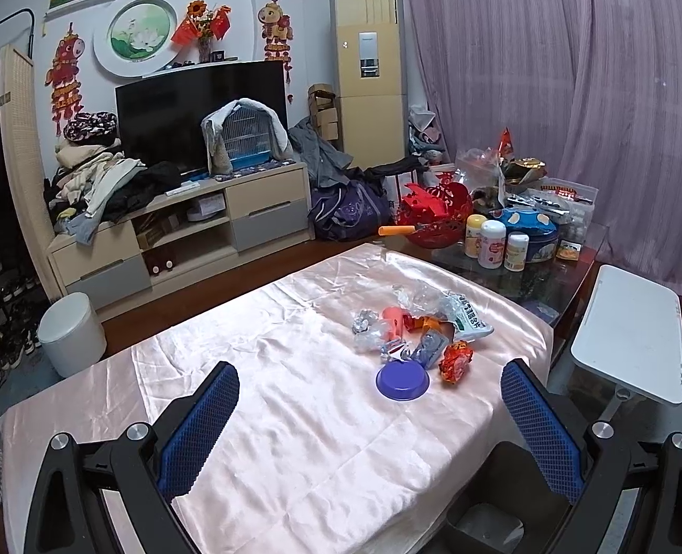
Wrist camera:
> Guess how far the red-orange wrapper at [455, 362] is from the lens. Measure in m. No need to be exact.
0.40 metres
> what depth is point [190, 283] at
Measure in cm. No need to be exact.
160 centimetres
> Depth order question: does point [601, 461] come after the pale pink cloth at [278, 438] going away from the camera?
no
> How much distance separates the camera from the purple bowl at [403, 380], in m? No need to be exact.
0.43 metres
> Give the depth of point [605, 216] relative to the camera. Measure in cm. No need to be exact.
131 centimetres
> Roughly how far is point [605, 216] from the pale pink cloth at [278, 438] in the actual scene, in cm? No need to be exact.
188 centimetres
